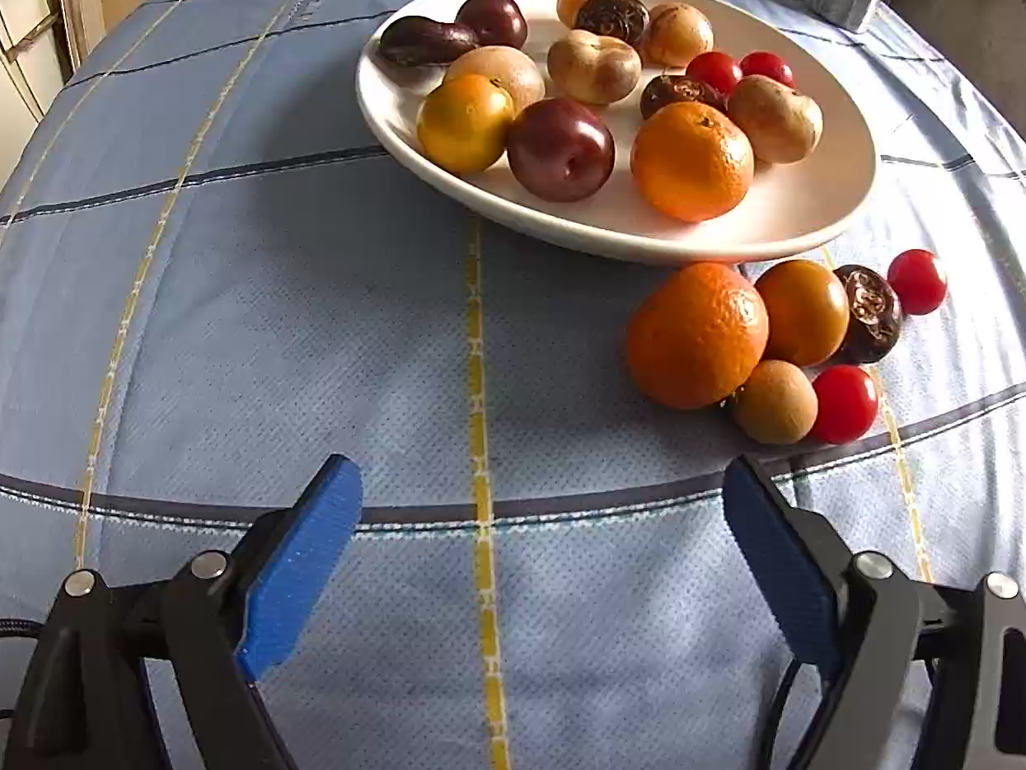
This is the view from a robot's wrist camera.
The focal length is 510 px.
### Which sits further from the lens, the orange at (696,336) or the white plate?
The white plate is further away.

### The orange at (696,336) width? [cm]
The orange at (696,336): about 4.5 cm.

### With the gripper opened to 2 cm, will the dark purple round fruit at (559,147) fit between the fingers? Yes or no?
no

